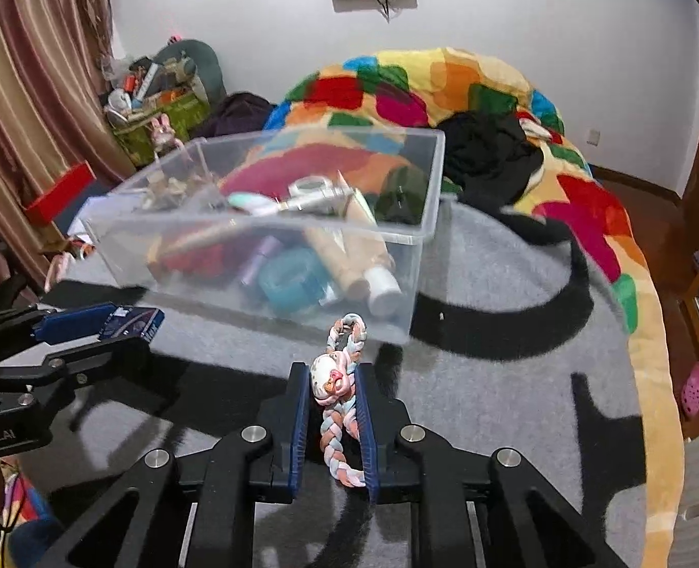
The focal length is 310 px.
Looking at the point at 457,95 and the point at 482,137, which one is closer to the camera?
the point at 482,137

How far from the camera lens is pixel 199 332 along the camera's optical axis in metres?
0.183

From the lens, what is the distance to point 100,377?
0.322ft

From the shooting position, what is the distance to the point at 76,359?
0.092 m

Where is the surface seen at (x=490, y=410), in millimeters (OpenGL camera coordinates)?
(69, -60, -133)

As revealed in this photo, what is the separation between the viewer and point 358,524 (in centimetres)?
9.8

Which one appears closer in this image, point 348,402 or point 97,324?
point 348,402

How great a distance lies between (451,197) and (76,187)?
1.205 metres

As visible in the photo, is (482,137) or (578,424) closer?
(578,424)

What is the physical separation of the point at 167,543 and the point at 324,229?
119 mm

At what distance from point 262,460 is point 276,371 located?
91 millimetres

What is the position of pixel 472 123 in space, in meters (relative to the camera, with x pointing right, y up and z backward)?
(0.278, 0.358, -0.600)

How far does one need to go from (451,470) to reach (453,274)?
0.158 m

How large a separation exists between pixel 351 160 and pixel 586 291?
0.218 m

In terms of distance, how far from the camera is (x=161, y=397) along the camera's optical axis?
145 mm

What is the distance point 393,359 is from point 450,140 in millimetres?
560

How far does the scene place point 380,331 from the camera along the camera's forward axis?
16.6 cm

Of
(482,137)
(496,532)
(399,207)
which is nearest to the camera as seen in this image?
(496,532)

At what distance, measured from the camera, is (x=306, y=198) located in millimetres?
219

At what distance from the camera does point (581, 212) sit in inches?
16.47

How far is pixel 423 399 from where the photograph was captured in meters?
0.142

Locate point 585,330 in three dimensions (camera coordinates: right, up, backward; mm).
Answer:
(151, -27, -158)

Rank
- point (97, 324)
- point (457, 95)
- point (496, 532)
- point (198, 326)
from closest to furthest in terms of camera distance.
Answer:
point (496, 532), point (97, 324), point (198, 326), point (457, 95)
